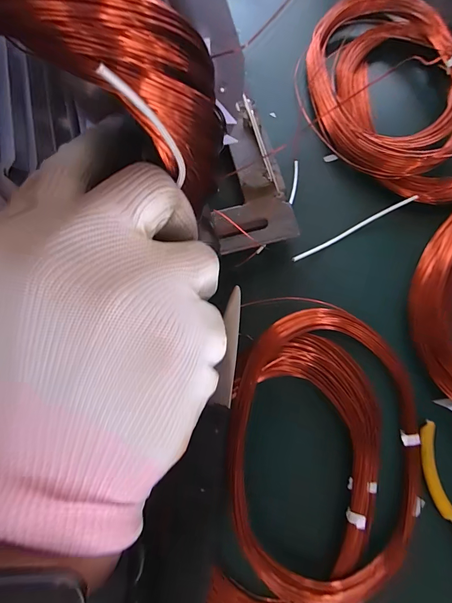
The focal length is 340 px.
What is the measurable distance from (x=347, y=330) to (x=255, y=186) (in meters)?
0.111

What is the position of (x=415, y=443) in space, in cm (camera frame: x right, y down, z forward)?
(11.3, 8.4, 18.6)

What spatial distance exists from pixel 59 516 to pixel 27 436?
0.025 metres

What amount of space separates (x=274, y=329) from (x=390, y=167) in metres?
0.147

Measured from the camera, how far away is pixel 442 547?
0.591ft

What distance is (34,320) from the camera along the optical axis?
10.6 cm

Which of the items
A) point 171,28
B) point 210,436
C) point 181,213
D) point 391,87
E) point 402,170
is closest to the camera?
point 171,28

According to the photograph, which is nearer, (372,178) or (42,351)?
(42,351)

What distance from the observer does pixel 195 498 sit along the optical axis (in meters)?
0.182

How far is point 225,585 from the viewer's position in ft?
0.593

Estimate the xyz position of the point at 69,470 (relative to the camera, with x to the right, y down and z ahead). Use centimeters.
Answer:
(-4.7, 5.2, 10.7)

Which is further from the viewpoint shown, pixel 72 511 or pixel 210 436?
pixel 210 436

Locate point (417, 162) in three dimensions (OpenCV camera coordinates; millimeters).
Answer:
(136, -97, 227)

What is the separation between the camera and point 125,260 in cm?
11.5

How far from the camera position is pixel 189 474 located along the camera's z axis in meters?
0.184

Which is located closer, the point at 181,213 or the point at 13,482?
the point at 13,482

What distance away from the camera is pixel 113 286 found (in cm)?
11.2

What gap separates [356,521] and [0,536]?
164 millimetres

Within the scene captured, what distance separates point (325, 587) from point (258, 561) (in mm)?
38

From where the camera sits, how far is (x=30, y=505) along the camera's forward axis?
10.1 cm

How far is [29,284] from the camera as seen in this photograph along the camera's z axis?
0.104m

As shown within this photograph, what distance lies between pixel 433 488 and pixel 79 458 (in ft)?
0.636

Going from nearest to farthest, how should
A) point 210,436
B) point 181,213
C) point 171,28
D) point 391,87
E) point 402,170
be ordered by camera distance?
point 171,28 → point 181,213 → point 210,436 → point 402,170 → point 391,87
